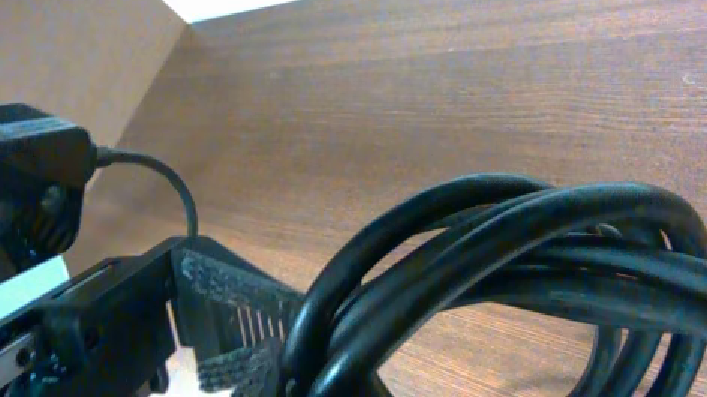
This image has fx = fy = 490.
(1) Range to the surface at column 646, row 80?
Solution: 438 mm
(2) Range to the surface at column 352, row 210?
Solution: 541 mm
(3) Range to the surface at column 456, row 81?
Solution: 551 mm
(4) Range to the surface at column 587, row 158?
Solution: 432 mm
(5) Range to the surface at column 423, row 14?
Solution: 634 mm
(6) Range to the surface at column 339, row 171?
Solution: 579 mm
